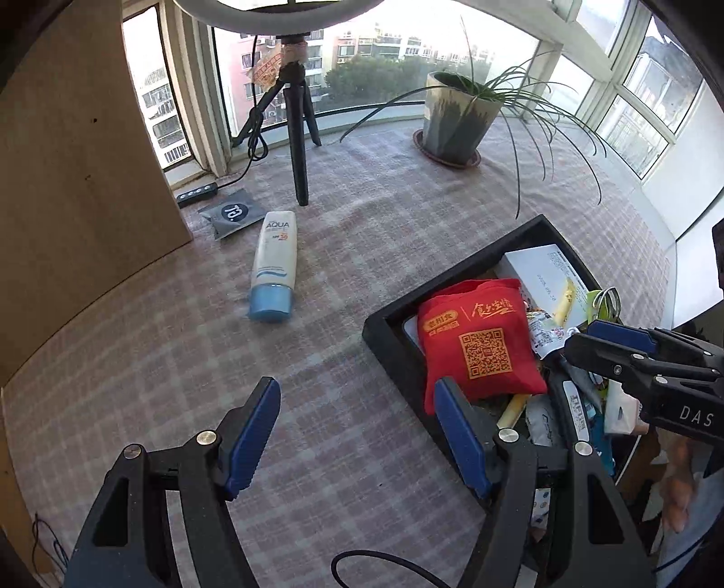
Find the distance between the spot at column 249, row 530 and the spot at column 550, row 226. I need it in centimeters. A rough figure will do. 51 centimetres
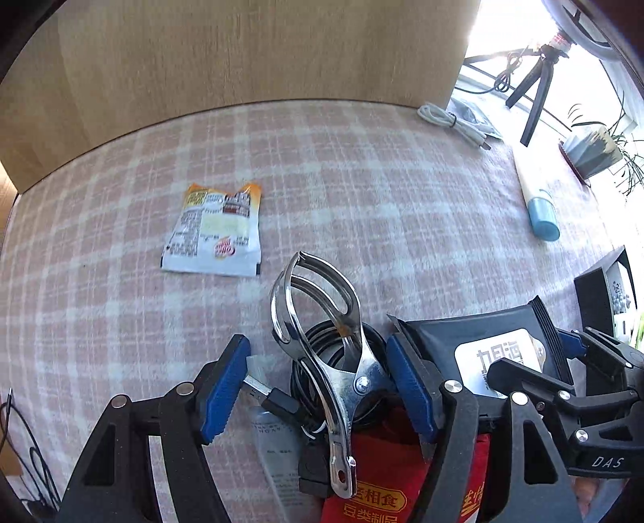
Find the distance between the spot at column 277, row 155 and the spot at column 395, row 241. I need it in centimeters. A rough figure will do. 10 centimetres
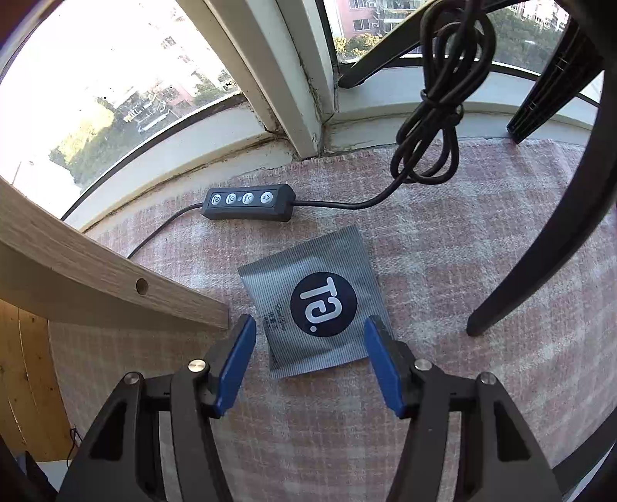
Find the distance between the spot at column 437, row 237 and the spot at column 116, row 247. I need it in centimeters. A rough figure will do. 30 centimetres
